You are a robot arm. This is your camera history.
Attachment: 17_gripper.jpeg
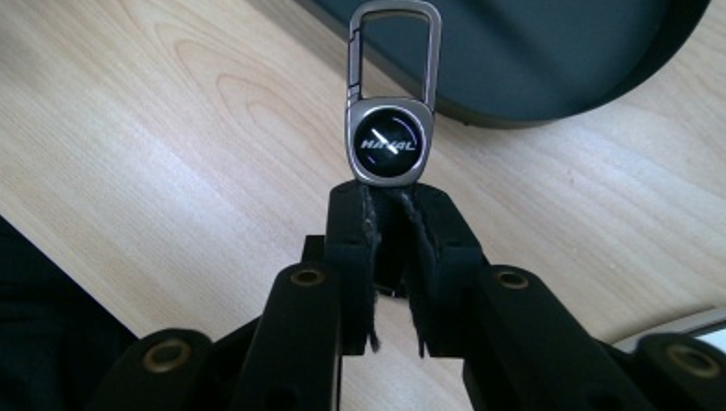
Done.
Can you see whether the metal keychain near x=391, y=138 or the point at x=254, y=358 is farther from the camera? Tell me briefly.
Looks like the metal keychain near x=391, y=138.

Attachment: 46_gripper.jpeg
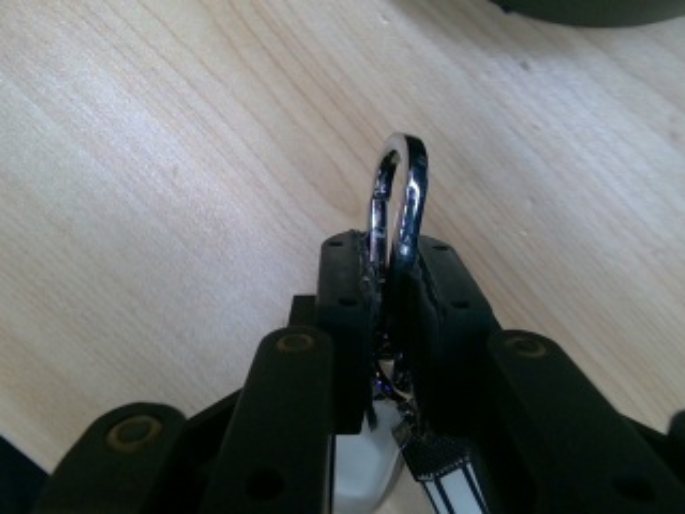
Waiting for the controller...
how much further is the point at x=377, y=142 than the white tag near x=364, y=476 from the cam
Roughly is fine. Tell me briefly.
Roughly 34 millimeters farther from the camera.

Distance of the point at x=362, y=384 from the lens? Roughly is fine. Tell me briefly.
It's roughly 79 millimeters from the lens.

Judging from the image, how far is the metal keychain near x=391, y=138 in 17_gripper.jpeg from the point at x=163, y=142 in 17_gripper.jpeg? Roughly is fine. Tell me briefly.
I get 177 millimeters.

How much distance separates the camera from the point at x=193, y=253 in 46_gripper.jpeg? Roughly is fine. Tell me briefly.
It's roughly 140 millimeters from the lens.

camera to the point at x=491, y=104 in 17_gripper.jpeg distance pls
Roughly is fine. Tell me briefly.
Somewhere near 202 millimeters.

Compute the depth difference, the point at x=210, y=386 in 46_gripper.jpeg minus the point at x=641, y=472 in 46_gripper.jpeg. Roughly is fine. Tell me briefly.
Roughly 99 millimeters farther from the camera.

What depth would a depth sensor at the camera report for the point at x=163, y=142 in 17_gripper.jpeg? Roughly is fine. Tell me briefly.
Approximately 213 millimeters.

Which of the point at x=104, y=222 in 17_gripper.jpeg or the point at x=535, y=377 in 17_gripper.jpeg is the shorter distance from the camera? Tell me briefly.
Going with the point at x=535, y=377 in 17_gripper.jpeg.

